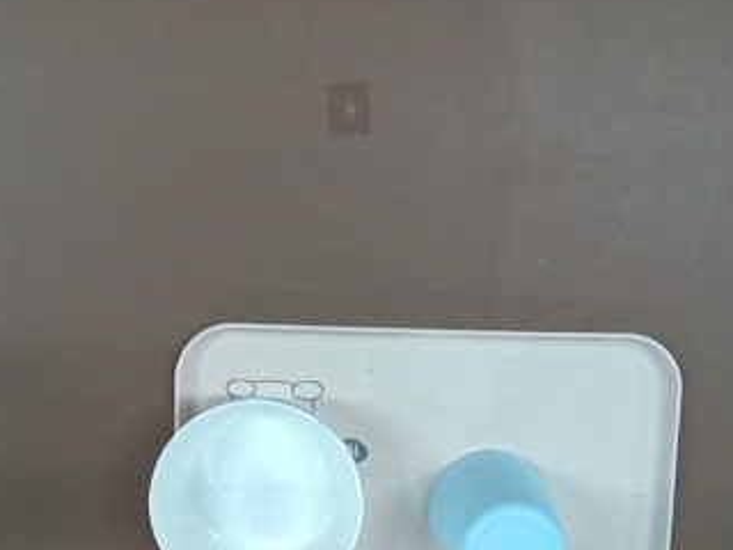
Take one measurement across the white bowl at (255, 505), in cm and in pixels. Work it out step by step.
Physical size ≈ 11.9 cm
Edges: (150, 504), (363, 504)
Apparent size = 363 − 150 = 213 px
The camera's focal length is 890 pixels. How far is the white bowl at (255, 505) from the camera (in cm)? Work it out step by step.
Depth = focal length × physical size / apparent size = 890 × 11.9 / 213 = 49.7 cm
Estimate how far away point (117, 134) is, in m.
0.527
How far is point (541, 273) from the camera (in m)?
0.537
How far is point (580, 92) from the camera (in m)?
0.524
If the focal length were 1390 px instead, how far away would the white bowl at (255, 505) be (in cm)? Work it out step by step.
Depth = focal length × physical size / apparent size = 1390 × 11.9 / 213 = 77.7 cm
